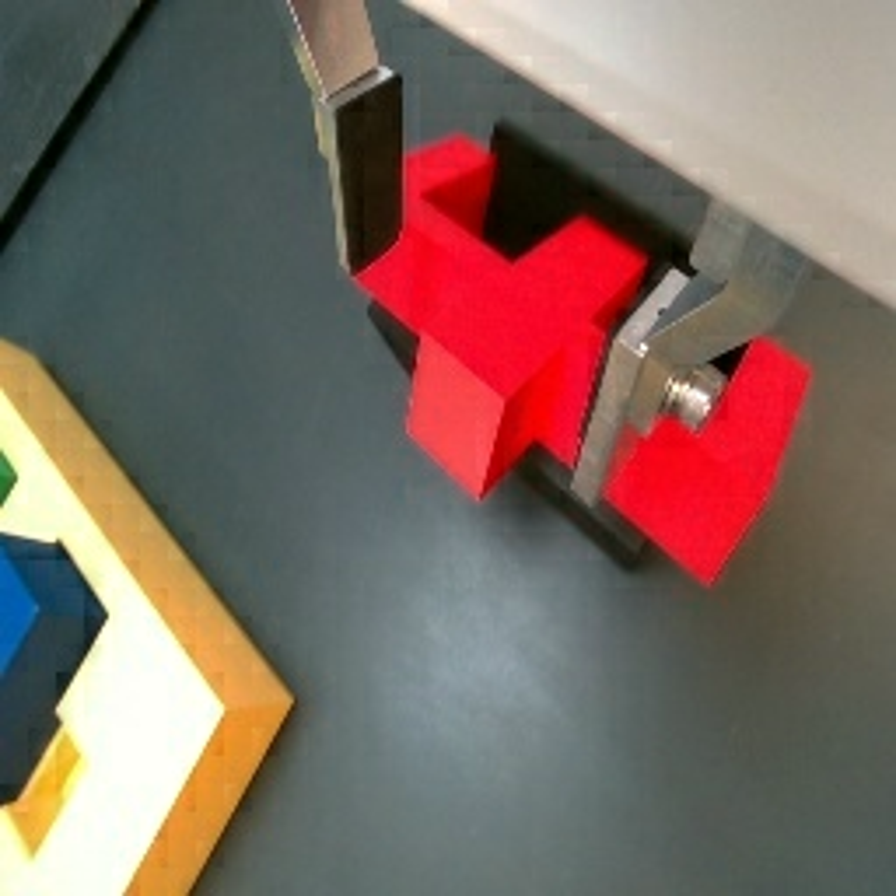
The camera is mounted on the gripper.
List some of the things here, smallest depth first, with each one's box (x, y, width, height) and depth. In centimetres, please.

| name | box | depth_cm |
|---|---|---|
| blue plastic block | [0, 536, 105, 269] | 19.1 |
| yellow puzzle board | [0, 343, 294, 553] | 19.5 |

